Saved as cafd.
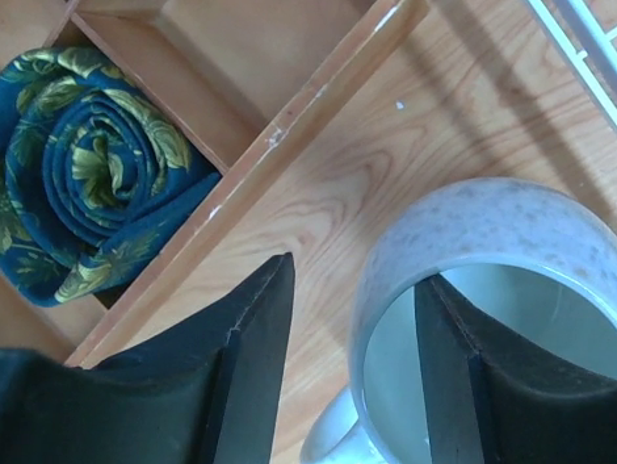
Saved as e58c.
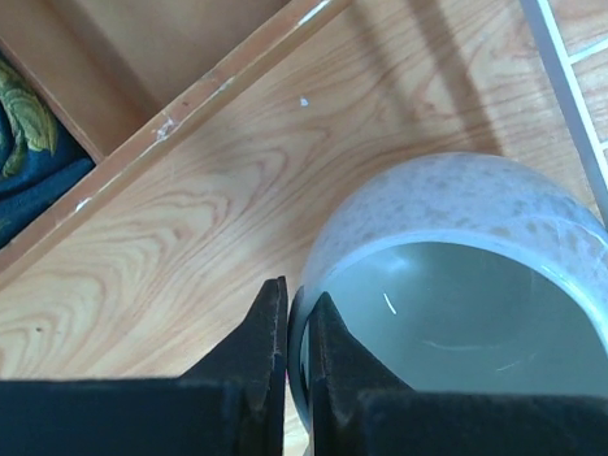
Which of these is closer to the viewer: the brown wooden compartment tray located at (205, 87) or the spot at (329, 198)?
the brown wooden compartment tray located at (205, 87)
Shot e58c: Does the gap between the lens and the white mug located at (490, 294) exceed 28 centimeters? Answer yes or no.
no
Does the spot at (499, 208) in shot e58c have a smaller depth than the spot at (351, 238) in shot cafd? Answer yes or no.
yes
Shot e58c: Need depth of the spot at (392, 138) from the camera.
approximately 18.8 centimeters
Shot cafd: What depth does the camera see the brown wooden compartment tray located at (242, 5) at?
approximately 21.2 centimeters
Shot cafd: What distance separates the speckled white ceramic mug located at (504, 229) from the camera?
approximately 13.4 centimeters
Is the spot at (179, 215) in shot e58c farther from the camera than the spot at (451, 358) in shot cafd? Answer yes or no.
yes
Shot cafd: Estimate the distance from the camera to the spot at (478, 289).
approximately 18.5 centimeters
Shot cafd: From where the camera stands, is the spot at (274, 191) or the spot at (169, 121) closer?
the spot at (169, 121)
